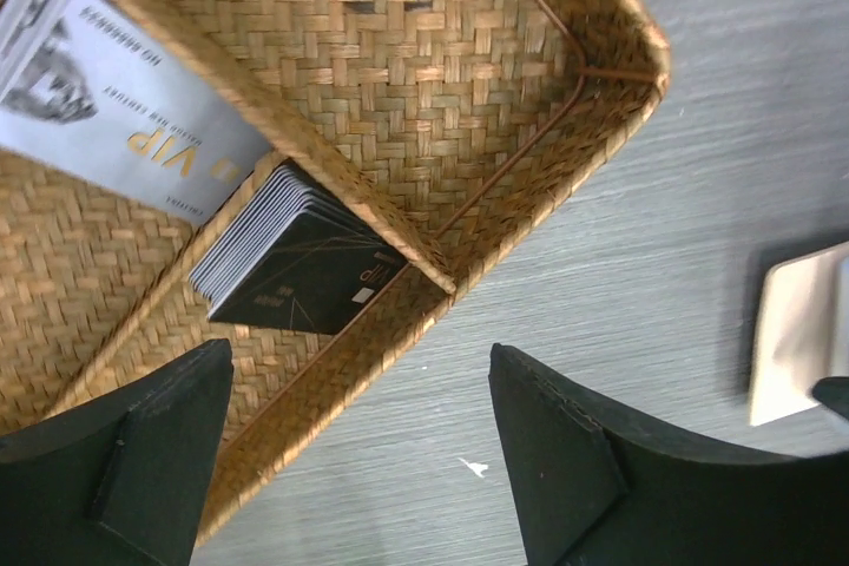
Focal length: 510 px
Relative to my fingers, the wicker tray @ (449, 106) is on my right.
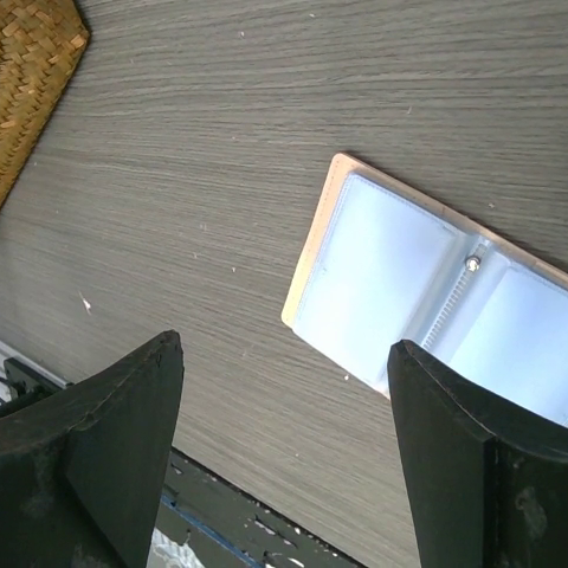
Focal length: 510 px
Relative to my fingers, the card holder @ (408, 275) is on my right.
